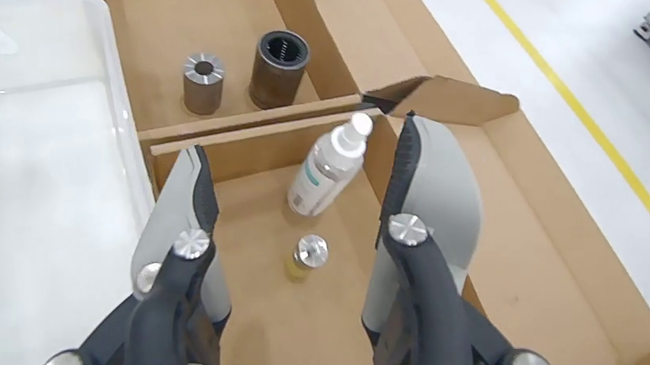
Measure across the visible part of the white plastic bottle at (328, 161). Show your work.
Actual size ≈ 4.1 cm
Edge pixels: (311, 146), (351, 181)
Size in the image = √((351 - 311)² + (181 - 146)²) = 53 px
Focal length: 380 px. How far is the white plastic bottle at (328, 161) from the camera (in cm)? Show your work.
Distance from the camera = focal length · actual size / size in the image = 380 · 4.1 / 53 = 29.4 cm
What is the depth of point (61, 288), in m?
0.286
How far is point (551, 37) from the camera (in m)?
1.939
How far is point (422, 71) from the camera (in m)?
0.526
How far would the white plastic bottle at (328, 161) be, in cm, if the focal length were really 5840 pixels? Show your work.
Distance from the camera = focal length · actual size / size in the image = 5840 · 4.1 / 53 = 451.8 cm
